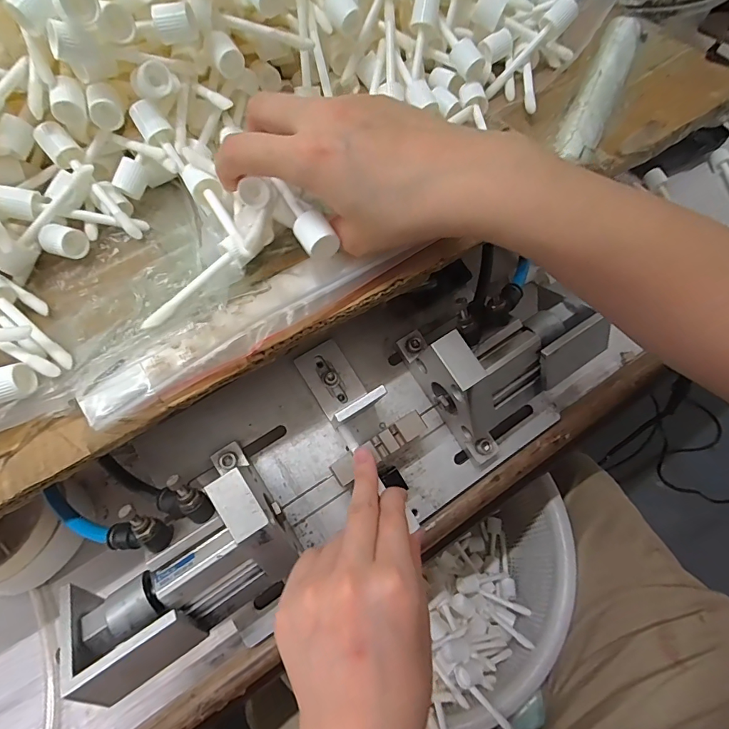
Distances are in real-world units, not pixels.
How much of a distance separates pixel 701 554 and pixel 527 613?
843mm

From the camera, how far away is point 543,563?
1.579 ft

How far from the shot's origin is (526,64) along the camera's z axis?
0.323m

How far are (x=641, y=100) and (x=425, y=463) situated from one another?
0.311 metres

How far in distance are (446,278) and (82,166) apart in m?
0.248

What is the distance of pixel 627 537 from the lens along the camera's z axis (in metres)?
0.445

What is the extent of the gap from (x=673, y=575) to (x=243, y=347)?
46.8cm

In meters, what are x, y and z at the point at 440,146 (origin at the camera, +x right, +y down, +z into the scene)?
(0.034, -0.098, 0.188)

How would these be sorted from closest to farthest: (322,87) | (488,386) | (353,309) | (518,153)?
(518,153)
(353,309)
(488,386)
(322,87)

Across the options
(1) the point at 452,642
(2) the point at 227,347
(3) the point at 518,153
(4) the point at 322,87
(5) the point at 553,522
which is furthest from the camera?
(5) the point at 553,522

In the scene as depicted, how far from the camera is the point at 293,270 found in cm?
24.2

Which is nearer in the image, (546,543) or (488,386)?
(488,386)

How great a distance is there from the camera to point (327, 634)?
18.7 centimetres

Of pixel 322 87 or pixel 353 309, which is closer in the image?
pixel 353 309

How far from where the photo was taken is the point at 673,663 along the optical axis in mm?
358

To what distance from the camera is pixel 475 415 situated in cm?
27.1

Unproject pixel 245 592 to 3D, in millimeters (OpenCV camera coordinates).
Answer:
(-71, 136, 251)

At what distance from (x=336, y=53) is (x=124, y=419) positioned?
0.960 feet

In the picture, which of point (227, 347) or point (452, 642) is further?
point (452, 642)

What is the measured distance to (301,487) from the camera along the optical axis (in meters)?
0.300

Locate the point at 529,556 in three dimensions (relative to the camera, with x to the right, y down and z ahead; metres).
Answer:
(0.202, 0.235, 0.514)

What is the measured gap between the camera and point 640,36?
0.334 metres

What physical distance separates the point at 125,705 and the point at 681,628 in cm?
45.0
